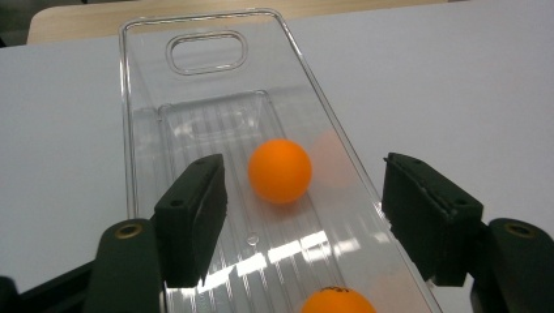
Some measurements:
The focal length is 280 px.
Estimate the distance from the camera to the tray floor near column 216, row 124. I need it in centimeters. Just the number.

22.5

Estimate the distance from the camera to the point at column 535, row 204. I need it in centimeters. Just the number.

21.3

Estimate the distance from the camera to the point at column 275, row 28. I need it in centimeters. Just the number.

20.5

Estimate the distance from the camera to the point at column 267, row 29. I need it in centimeters. Just the number.

20.6

Estimate the distance from the camera to the point at column 430, row 74. I need it in centimeters. Just the number.

28.3

Estimate the distance from the camera to the point at column 173, row 90. I need it in centimeters. Just the number.

23.8

